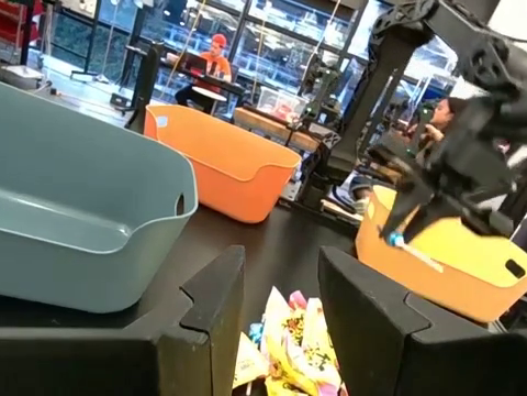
### Does the blue-grey bin located at (46, 199) lie closer than 20 centimetres to the tips of the claw? Reply YES or NO.
NO

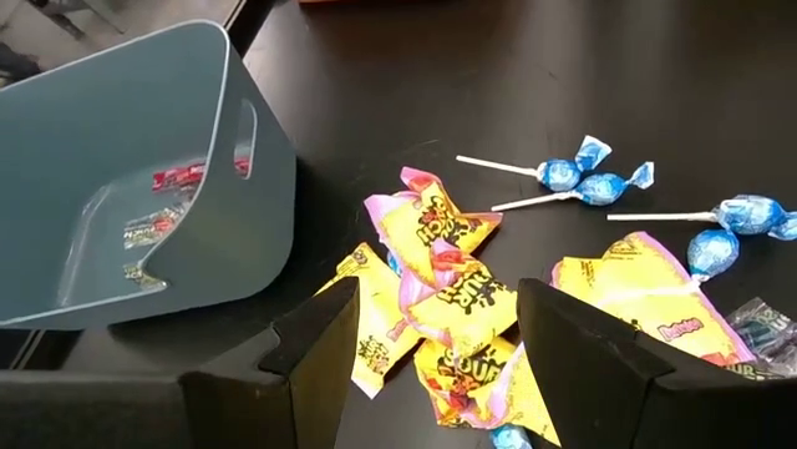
### Does the white stick located at (529, 172) lie closer than 29 centimetres to the tips of the claw? Reply YES or NO.
YES

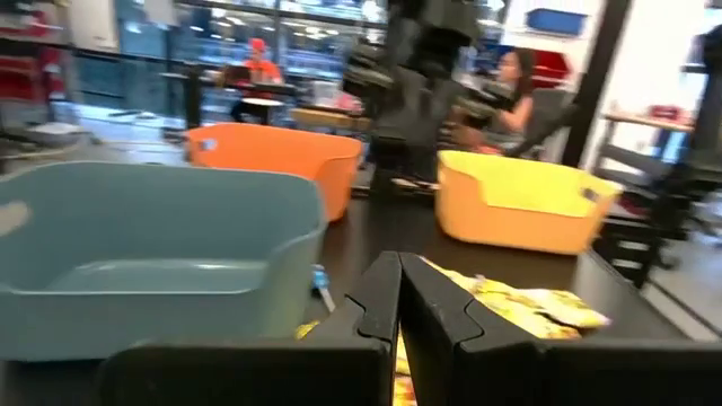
### Does the blue-grey bin located at (156, 253) lie closer than 16 centimetres to the tips of the claw? Reply YES or NO.
NO

